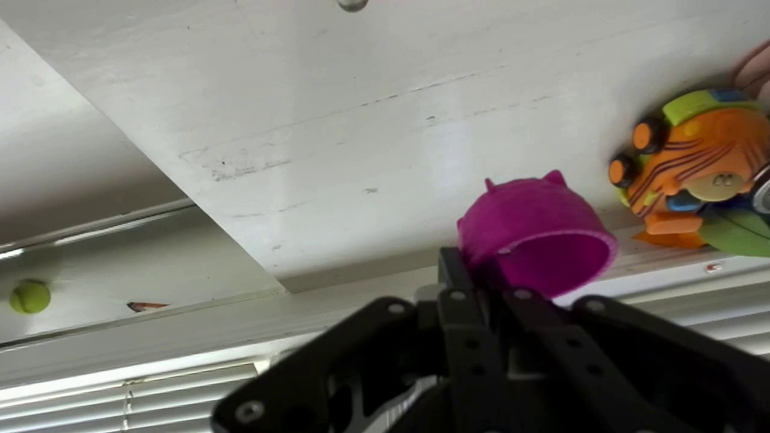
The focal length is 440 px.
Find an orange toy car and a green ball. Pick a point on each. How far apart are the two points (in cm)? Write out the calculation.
Orange toy car: pixel (710, 156), depth ~ 33.1 cm
Green ball: pixel (30, 296), depth ~ 82.8 cm
Gap in the image plane ~ 93.1 cm
Depth gap = 82.8 - 33.1 = 49.7 cm
Distance = sqrt(gap in the image plane**2 + depth gap**2) = sqrt(93.1**2 + 49.7**2) = 105.5 cm
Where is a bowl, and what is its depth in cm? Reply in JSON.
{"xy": [535, 210], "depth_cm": 15.0}
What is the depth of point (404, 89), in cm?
31.5
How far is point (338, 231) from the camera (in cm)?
45.4
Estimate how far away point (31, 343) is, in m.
0.608
